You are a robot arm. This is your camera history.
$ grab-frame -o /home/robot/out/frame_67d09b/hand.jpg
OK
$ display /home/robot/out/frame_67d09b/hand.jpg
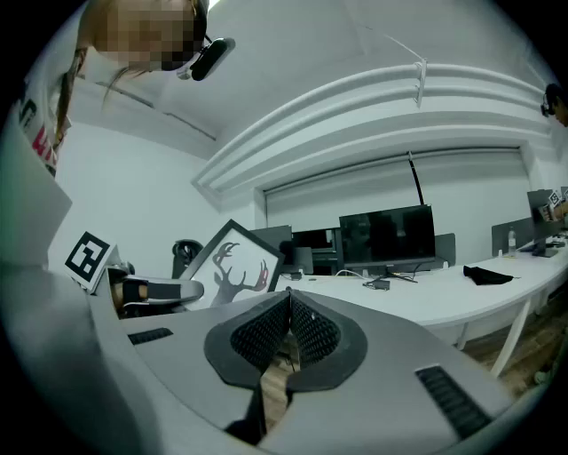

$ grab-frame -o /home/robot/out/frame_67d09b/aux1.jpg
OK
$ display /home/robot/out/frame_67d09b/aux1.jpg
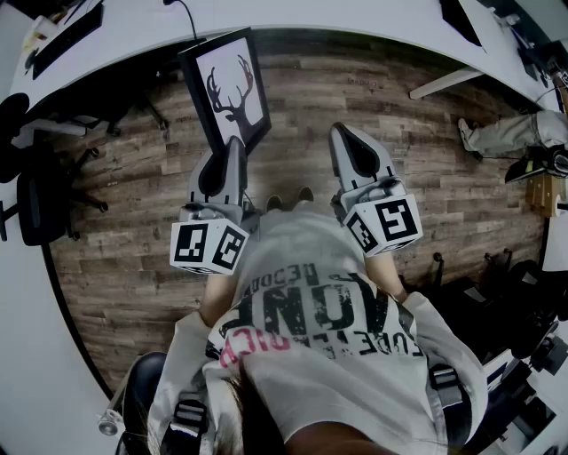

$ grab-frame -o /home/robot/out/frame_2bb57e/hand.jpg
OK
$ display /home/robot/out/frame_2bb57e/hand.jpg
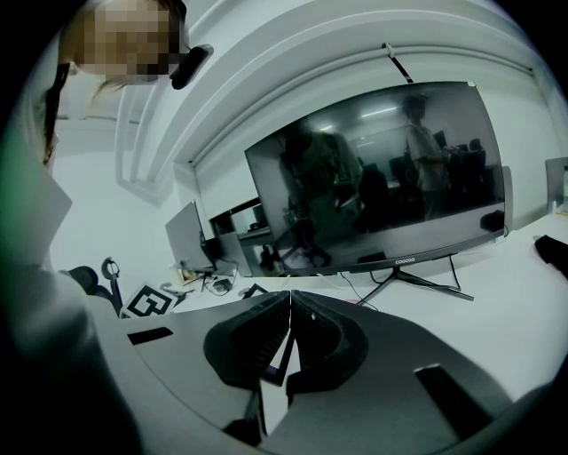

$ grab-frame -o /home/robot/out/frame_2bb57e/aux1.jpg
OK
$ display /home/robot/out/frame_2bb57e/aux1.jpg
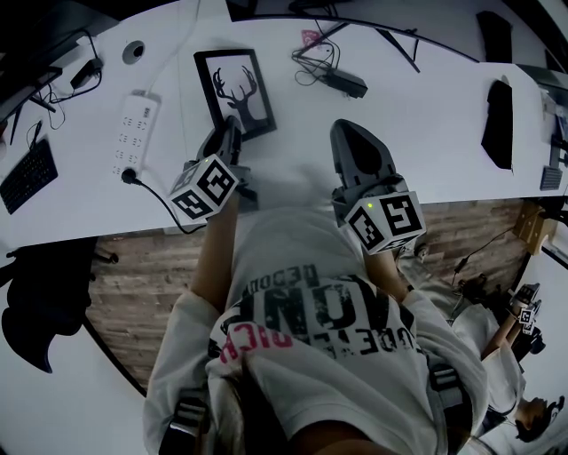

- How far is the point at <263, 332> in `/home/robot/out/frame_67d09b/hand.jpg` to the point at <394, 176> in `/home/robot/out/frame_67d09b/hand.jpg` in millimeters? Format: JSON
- {"value_mm": 1495}
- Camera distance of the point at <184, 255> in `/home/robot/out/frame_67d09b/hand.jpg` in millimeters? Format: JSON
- {"value_mm": 702}
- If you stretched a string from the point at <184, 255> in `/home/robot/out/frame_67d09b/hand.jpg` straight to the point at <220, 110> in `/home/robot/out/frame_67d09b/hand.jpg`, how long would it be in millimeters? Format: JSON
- {"value_mm": 2419}
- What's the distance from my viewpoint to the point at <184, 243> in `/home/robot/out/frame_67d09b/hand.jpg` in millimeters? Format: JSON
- {"value_mm": 675}
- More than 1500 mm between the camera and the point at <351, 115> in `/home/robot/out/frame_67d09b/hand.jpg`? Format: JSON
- {"value": false}
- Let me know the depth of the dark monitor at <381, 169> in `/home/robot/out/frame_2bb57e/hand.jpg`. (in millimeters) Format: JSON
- {"value_mm": 208}
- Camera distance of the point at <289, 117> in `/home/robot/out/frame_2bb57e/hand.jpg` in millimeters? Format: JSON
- {"value_mm": 645}
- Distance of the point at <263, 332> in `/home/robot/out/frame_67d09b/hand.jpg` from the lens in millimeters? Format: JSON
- {"value_mm": 69}
